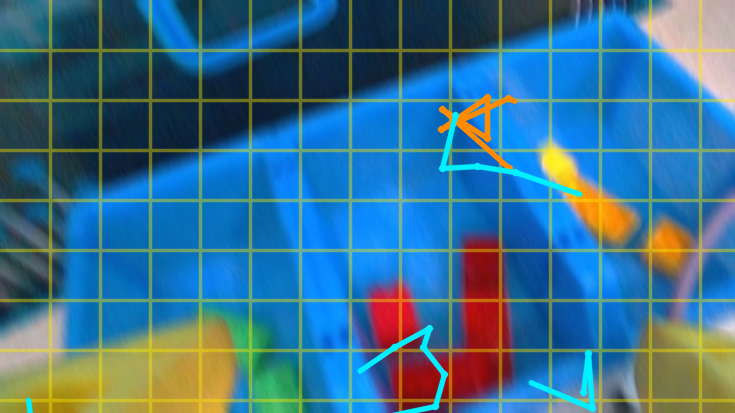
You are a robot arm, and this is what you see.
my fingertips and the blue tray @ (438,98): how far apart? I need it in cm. 33.7 centimetres.
